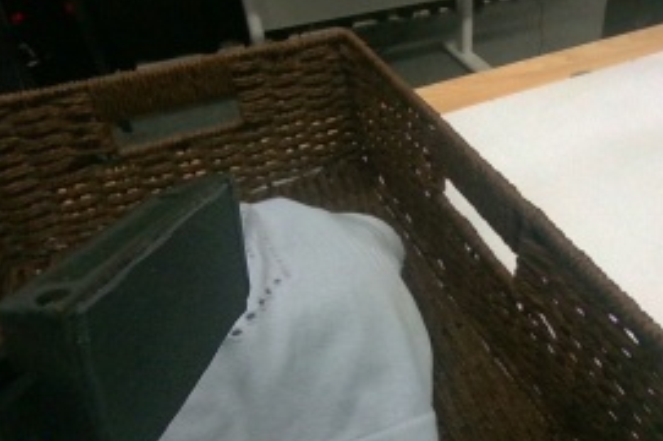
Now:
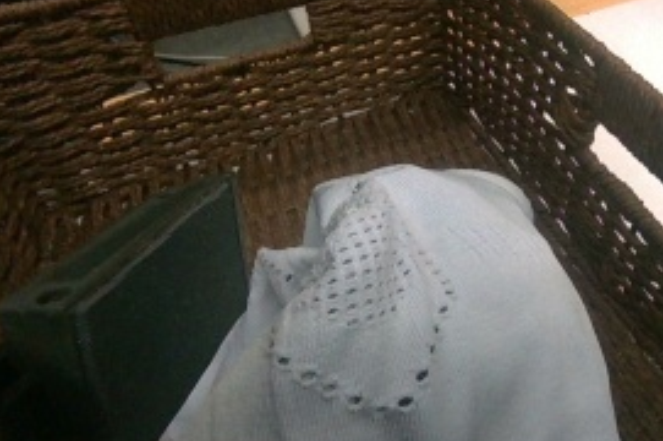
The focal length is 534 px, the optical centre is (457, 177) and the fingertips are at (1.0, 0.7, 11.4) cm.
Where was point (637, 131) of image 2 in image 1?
[456, 173]
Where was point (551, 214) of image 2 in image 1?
[434, 255]
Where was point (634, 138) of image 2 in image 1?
[456, 179]
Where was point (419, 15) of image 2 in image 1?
[332, 102]
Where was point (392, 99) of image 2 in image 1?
[314, 170]
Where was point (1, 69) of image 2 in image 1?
out of view
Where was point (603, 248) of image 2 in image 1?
[460, 275]
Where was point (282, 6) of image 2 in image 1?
[216, 95]
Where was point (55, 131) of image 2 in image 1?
[25, 194]
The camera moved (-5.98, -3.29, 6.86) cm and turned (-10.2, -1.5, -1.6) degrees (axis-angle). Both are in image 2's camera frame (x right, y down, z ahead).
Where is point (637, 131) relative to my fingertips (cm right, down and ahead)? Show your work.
In image 1: (456, 173)
Lens distortion: small
Without the rotation = (456, 173) rotated by (10.2, 1.5, 1.6) degrees = (472, 77)
Shift in x = 472 − 637 = -165 px
Pixels from centre = 472 − 457 = 15 px
Depth = (focal length × move right − pixels from centre × move ahead) ÷ shift = (534 × (-5.98) − 15 × 6.86) ÷ (-165) = (-3193.32 − 102.9) ÷ (-165) = -3296.22 ÷ (-165) = 20.0 cm
Right of the camera = (x − centre x) × depth ÷ focal length = (637 − 457) × 20.0 ÷ 534 = 6.7 cm
Down from the camera = (y − centre y) × depth ÷ focal length = (131 − 177) × 20.0 ÷ 534 = -1.7 cm
From the fingertips = (right, down, depth) − fingertips = (6.7, -1.7, 20.0) − (1.0, 0.7, 11.4) = (5.7, -2.4, 8.6) cm
Between the fingers? no
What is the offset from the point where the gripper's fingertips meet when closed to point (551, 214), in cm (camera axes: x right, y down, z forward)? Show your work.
In image 1: (434, 255)
Lens distortion: small
Without the rotation = (434, 255) rotated by (10.2, 1.5, 1.6) degrees = (447, 159)
Shift in x = 447 − 551 = -104 px
Pixels from centre = 447 − 457 = -10 px
Depth = (focal length × move right − pixels from centre × move ahead) ÷ shift = (534 × (-5.98) − (-10) × 6.86) ÷ (-104) = (-3193.32 − (-68.6)) ÷ (-104) = -3124.72 ÷ (-104) = 30.0 cm
Right of the camera = (x − centre x) × depth ÷ focal length = (551 − 457) × 30.0 ÷ 534 = 5.3 cm
Down from the camera = (y − centre y) × depth ÷ focal length = (214 − 177) × 30.0 ÷ 534 = 2.1 cm
From the fingertips = (right, down, depth) − fingertips = (5.3, 2.1, 30.0) − (1.0, 0.7, 11.4) = (4.3, 1.4, 18.6) cm
Between the fingers? no
